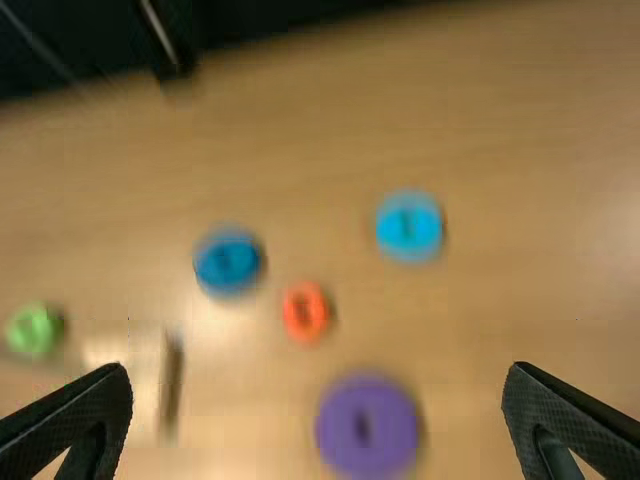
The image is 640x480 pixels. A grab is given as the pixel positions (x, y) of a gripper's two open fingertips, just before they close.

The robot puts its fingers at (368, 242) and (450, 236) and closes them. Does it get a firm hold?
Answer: Yes

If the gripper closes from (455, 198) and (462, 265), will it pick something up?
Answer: No

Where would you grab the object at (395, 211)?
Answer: [[367, 232], [451, 232]]

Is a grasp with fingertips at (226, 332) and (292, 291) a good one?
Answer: No

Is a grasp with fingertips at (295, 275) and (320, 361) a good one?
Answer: Yes

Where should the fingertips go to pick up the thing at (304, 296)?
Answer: [[278, 335], [335, 296]]

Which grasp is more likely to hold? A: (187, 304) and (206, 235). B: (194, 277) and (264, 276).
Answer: B

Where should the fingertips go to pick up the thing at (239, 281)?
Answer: [[196, 296], [262, 239]]

